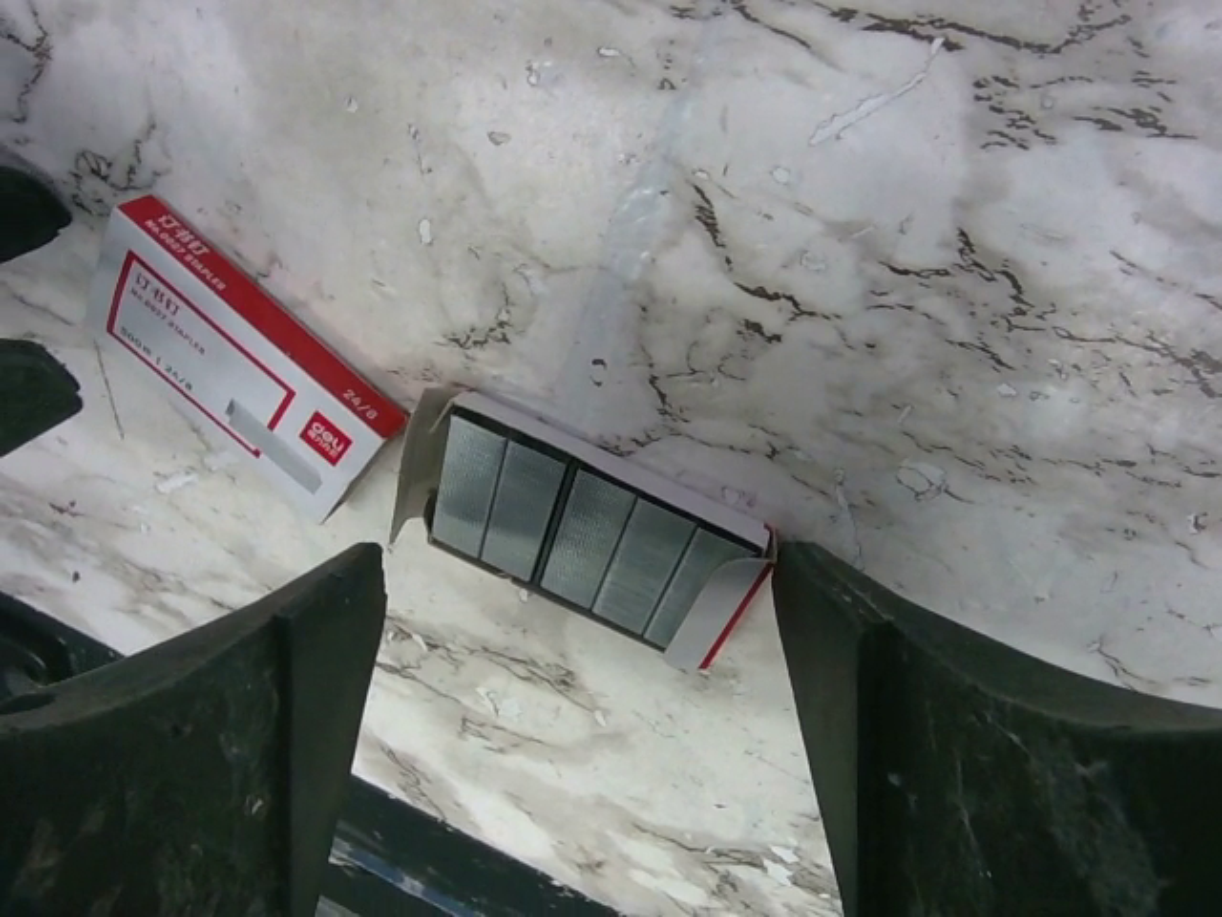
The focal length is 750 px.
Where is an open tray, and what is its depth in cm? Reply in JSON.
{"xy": [734, 608], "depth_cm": 15.3}
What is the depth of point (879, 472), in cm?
13.4
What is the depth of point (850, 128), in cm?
10.5
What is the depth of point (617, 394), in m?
0.14
